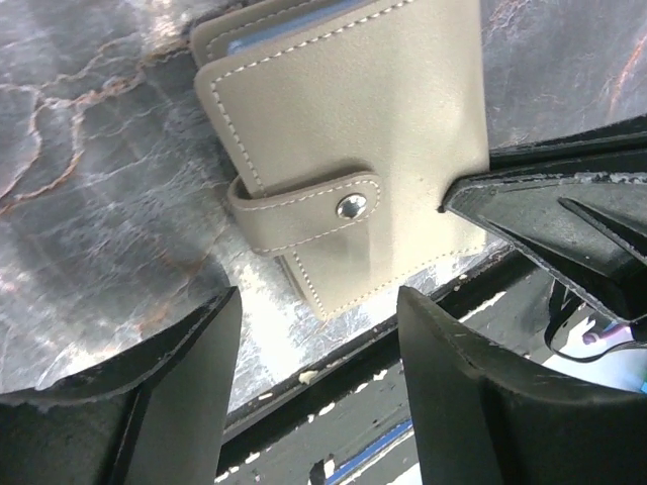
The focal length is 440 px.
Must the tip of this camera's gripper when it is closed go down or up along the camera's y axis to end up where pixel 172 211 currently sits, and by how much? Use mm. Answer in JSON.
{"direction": "up", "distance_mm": 28}

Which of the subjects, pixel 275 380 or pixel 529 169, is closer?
pixel 529 169

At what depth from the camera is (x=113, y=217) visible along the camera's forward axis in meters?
0.119

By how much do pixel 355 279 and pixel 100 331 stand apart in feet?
0.278

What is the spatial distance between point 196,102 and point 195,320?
0.058 meters

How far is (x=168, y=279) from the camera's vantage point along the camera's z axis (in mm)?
137

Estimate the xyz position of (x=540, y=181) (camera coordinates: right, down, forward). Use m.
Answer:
(0.068, -0.019, 0.136)

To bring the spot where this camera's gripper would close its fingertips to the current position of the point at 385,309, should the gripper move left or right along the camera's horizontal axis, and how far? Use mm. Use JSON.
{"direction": "right", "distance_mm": 31}

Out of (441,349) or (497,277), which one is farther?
(497,277)

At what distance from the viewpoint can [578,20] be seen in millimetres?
187

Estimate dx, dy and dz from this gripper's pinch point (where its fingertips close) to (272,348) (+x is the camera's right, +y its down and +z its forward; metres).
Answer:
(-0.019, 0.024, 0.027)

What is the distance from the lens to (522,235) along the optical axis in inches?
6.09

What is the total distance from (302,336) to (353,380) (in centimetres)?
5.8

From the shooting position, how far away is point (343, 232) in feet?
0.465

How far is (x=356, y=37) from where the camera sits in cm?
10.5

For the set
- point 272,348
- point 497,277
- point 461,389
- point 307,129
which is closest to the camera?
point 461,389

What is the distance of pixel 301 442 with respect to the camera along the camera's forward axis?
0.714 feet

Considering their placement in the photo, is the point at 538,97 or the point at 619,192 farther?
the point at 538,97

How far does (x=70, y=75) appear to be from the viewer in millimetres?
100

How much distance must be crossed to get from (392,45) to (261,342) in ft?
0.380

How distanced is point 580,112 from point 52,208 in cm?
23.4

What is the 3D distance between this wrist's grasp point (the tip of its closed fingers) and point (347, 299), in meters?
0.018

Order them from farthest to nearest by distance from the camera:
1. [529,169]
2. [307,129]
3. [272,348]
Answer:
[272,348], [529,169], [307,129]

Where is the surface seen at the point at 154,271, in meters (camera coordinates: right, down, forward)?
(-0.052, 0.009, 0.133)

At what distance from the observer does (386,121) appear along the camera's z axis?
12.3cm

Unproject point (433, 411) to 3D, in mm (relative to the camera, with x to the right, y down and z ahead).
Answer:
(26, 40, 104)

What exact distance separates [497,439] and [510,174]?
9.7 centimetres
